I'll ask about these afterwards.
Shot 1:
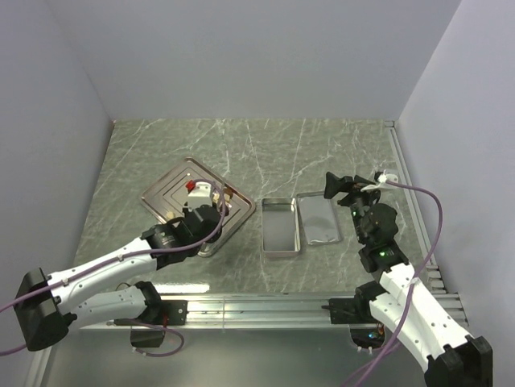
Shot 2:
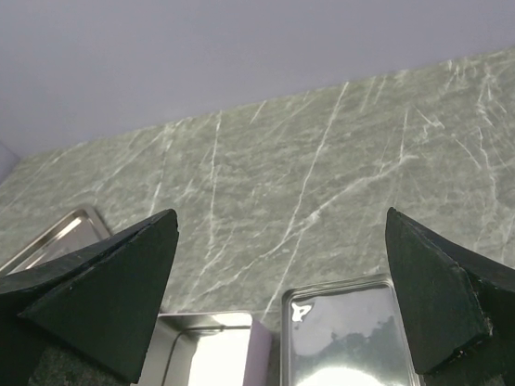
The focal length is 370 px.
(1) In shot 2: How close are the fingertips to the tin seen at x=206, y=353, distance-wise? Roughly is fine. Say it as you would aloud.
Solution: Two hundred ninety-five millimetres.
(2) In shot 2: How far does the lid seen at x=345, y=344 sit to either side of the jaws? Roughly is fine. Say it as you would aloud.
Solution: Fifty-five millimetres right.
